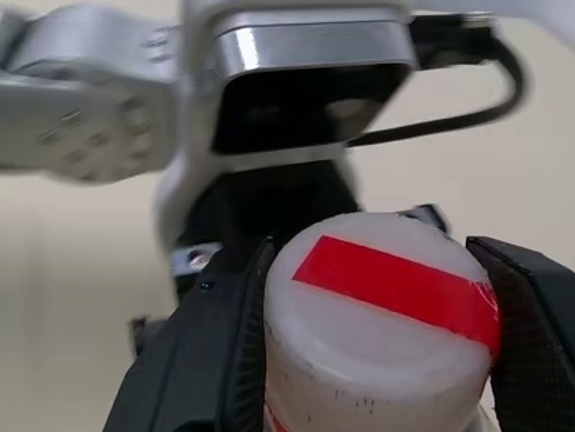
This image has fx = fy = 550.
Prompt: The surface at x=266, y=286 and the surface at x=179, y=285: which of them is farther from the lens?
Response: The surface at x=179, y=285.

Prompt: What's the distance between the surface at x=235, y=7 and the white-and-red cap seen at x=374, y=318? In cm, please.
Response: 6.8 centimeters.

Prompt: How much is the distance from the surface at x=157, y=206 to the surface at x=179, y=220? In cm, please.
Response: 0.9 centimeters.

Prompt: Give me the range from the camera to the white-and-red cap seen at x=374, y=318. In cm, please.
Response: 8.3 centimeters.

Prompt: Camera-to-surface at x=323, y=247 range? In cm, please.
Response: 9.4 centimeters.

Prompt: How far back from the lens is the surface at x=157, y=206? In cm, please.
Response: 17.6 centimeters.

Prompt: In this picture, how far from the camera is the surface at x=179, y=220? In cm, please.
Response: 17.3 centimeters.

